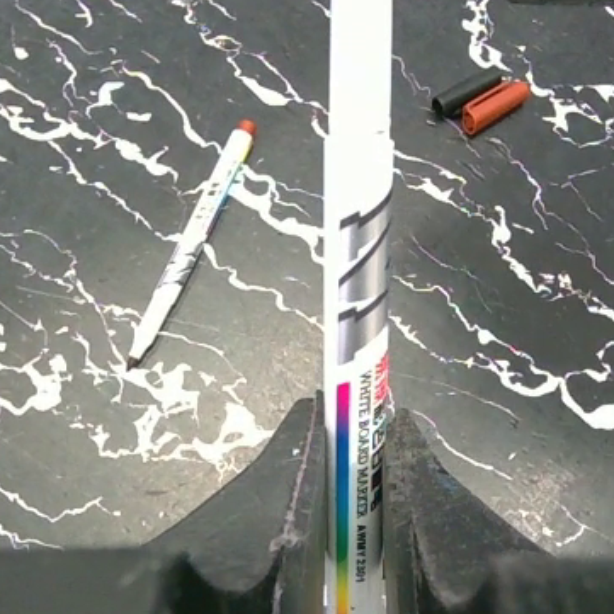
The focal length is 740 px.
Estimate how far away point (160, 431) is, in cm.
31.5
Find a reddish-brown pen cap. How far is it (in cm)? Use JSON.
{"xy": [507, 96], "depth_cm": 38.8}
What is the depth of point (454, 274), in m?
0.360
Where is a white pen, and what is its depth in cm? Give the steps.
Location: (242, 138)
Edges: (130, 368), (248, 121)
Span in pixels = sqrt((248 - 130)**2 + (368 - 121)**2) = 274 px
Physical span ~ 13.2 cm
Distance = focal length * physical span / span in pixels = 740 * 13.2 / 274 = 35.6 cm
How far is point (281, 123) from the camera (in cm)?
37.2
